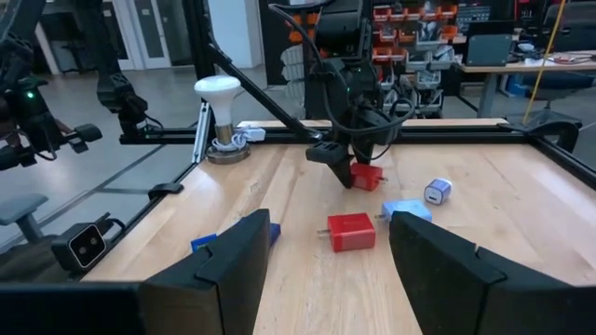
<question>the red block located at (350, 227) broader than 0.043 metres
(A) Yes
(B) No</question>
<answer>A</answer>
